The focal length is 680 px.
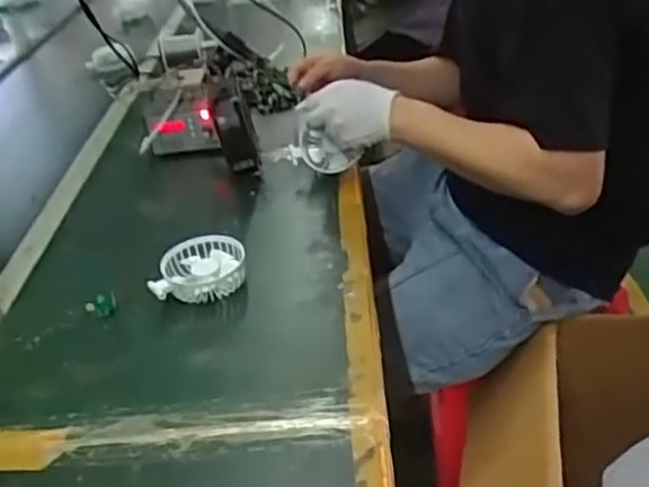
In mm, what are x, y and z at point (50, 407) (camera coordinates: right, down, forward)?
(-244, 146, 607)

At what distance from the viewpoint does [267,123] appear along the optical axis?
106.0 centimetres

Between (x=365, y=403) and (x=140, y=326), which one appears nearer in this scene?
(x=365, y=403)

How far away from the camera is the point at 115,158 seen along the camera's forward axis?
0.98 m

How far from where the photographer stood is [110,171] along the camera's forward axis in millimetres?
960

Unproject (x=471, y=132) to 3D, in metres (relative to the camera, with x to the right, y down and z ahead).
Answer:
(0.175, -0.132, 0.812)

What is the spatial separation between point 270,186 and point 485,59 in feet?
1.05

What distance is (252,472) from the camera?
1.711ft

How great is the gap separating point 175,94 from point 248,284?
0.38 m

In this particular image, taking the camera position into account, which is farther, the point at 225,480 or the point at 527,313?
the point at 527,313

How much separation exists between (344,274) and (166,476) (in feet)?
0.92

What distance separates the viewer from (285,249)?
760 millimetres

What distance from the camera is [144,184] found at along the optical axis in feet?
3.04

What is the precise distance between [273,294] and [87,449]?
0.799ft

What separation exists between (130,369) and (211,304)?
105 mm

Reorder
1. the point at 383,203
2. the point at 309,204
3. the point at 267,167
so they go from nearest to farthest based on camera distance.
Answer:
the point at 309,204
the point at 267,167
the point at 383,203

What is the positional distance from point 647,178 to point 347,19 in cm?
114.8

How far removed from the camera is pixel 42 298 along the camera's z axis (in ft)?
2.65

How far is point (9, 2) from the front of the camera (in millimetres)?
2194

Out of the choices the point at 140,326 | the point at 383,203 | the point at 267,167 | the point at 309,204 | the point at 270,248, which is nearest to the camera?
the point at 140,326

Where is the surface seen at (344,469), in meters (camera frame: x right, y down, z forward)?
(0.015, 0.171, 0.516)

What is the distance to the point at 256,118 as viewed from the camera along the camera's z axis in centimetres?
104.8
